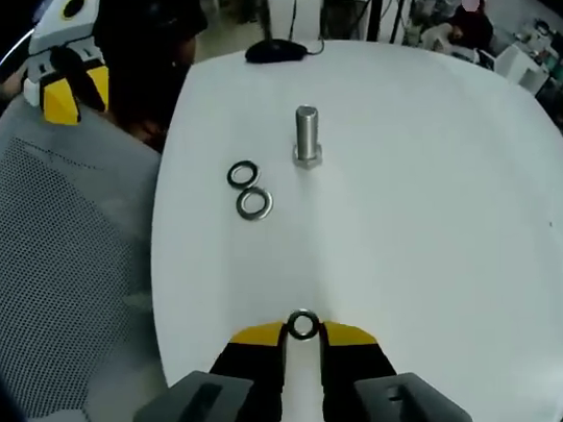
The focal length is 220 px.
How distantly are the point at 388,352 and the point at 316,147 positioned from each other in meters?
0.210

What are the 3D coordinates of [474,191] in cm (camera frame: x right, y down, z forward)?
(24.9, -3.1, 20.2)

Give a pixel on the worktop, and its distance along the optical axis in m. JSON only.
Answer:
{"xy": [448, 205], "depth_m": 0.199}

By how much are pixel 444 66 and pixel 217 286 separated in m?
0.649

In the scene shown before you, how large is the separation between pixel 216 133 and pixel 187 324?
23.1 cm

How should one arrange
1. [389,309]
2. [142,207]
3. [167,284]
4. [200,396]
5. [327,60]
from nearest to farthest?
[200,396] < [389,309] < [167,284] < [142,207] < [327,60]

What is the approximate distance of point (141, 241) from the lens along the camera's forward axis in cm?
22.8

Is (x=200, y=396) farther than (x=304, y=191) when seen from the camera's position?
No

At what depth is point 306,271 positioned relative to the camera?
0.189 m

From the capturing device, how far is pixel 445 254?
0.178 meters

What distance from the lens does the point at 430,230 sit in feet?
0.625

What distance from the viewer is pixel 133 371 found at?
153 mm

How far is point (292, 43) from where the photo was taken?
0.327 m

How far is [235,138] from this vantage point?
26.4 cm

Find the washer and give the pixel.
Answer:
(302, 325)

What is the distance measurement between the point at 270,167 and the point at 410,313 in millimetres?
207

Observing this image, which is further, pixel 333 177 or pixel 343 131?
pixel 343 131

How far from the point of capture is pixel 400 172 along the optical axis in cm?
22.1

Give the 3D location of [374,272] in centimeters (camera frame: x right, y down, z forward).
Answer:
(8.5, 5.5, 18.2)
